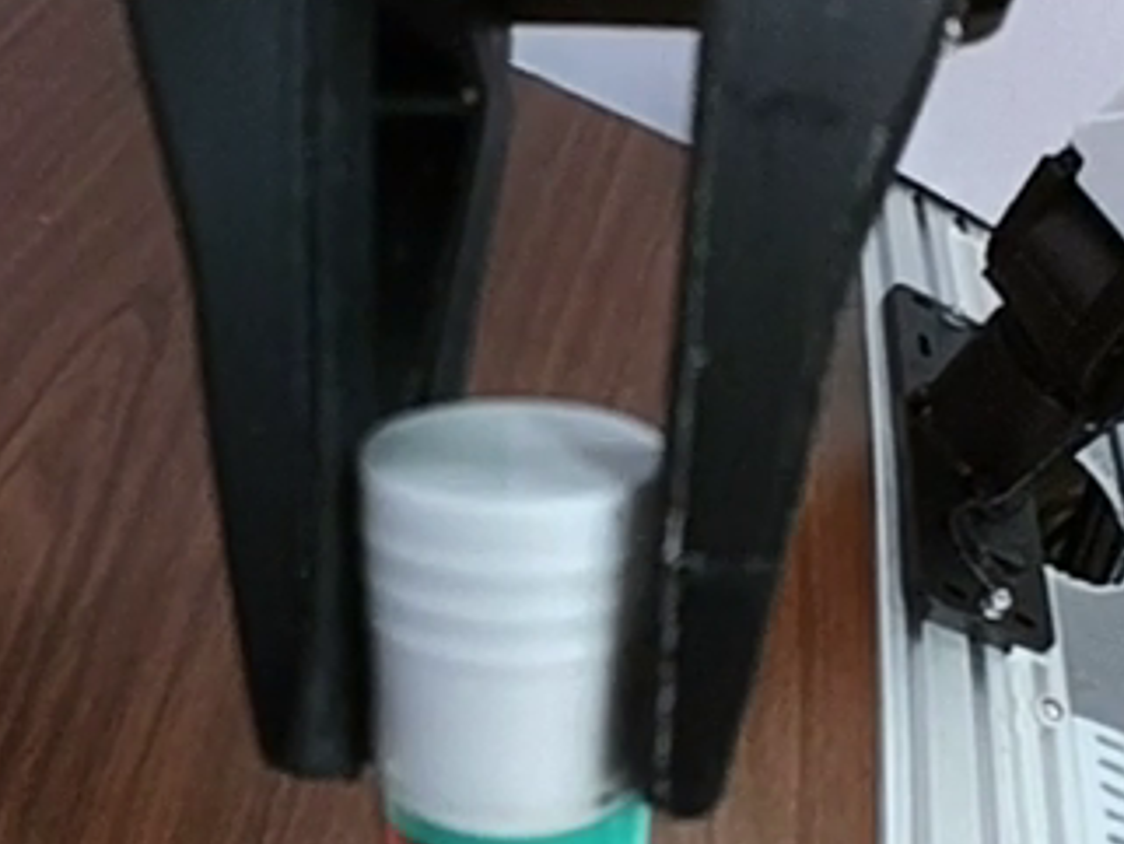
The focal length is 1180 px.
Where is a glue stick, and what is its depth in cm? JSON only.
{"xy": [505, 509], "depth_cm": 6.3}
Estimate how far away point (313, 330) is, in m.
0.066
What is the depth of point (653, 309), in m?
0.480
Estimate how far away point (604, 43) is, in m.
0.587
